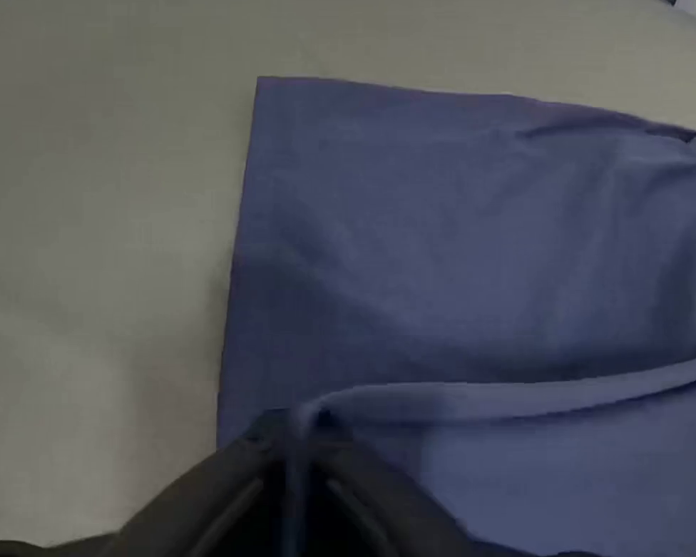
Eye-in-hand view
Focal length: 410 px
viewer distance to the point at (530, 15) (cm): 38.2
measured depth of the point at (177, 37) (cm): 28.4
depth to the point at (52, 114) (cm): 22.5
